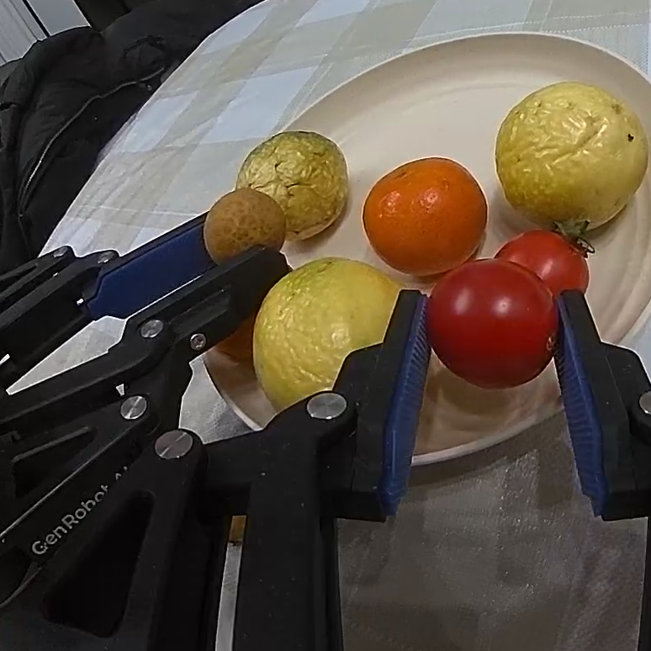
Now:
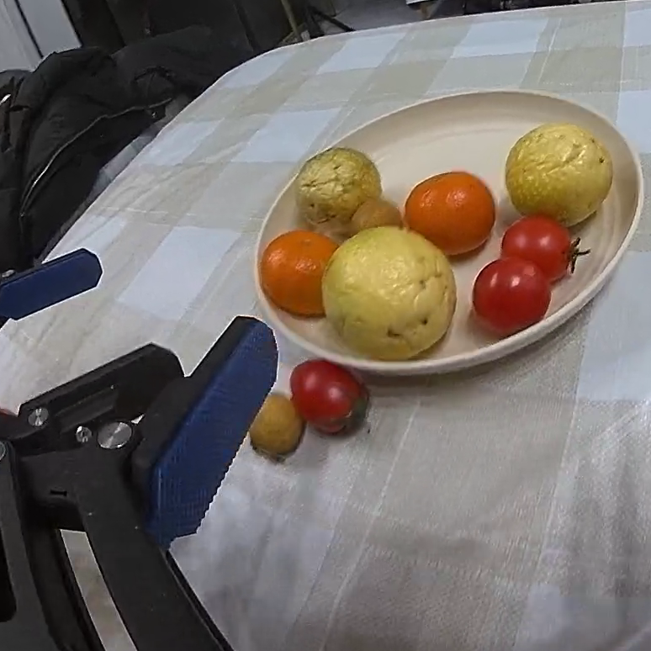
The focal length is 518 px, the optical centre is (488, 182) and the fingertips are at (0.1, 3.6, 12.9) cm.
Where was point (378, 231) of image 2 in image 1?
[315, 265]
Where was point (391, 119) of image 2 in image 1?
[365, 79]
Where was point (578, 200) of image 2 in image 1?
[598, 198]
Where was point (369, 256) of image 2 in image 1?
[296, 312]
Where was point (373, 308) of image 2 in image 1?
[300, 392]
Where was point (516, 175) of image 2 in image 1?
[508, 165]
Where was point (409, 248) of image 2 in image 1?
[346, 298]
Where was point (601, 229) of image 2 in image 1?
[634, 231]
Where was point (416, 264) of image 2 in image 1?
[356, 323]
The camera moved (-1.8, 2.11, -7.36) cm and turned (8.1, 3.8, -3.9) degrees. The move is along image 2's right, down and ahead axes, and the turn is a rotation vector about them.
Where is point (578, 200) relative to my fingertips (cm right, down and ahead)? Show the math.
Match in image 1: (598, 198)
Lens distortion: small
Without the rotation = (598, 198) rotated by (-8.1, -3.8, 3.9) degrees = (560, 278)
Disparity in y = 278 − 200 = 78 px
Pixels from centre = 278 − 182 = 96 px
Depth = (focal length × move down − pixels from centre × move ahead) / disparity = (518 × 2.11 − 96 × (-7.36)) / 78 = (1092.98 − (-706.56)) / 78 = 1799.54 / 78 = 23.1 cm
Right of the camera = (x − centre x) × depth / focal length = (578 − 488) × 23.1 / 518 = 4.0 cm
Down from the camera = (y − centre y) × depth / focal length = (200 − 182) × 23.1 / 518 = 0.8 cm
Offset = (right, down, depth) − fingertips = (4.0, 0.8, 23.1) − (0.1, 3.6, 12.9) = (3.9, -2.8, 10.2) cm
Is that point where the fingertips would close? no
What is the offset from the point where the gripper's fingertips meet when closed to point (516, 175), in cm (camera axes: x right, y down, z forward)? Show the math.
Match in image 1: (508, 165)
Lens distortion: small
Without the rotation = (508, 165) rotated by (-8.1, -3.8, 3.9) degrees = (472, 239)
Disparity in y = 239 − 175 = 64 px
Pixels from centre = 239 − 182 = 57 px
Depth = (focal length × move down − pixels from centre × move ahead) / disparity = (518 × 2.11 − 57 × (-7.36)) / 64 = (1092.98 − (-419.52)) / 64 = 1512.5 / 64 = 23.6 cm
Right of the camera = (x − centre x) × depth / focal length = (516 − 488) × 23.6 / 518 = 1.3 cm
Down from the camera = (y − centre y) × depth / focal length = (175 − 182) × 23.6 / 518 = -0.3 cm
Offset = (right, down, depth) − fingertips = (1.3, -0.3, 23.6) − (0.1, 3.6, 12.9) = (1.2, -3.9, 10.7) cm
Is that point where the fingertips would close? no
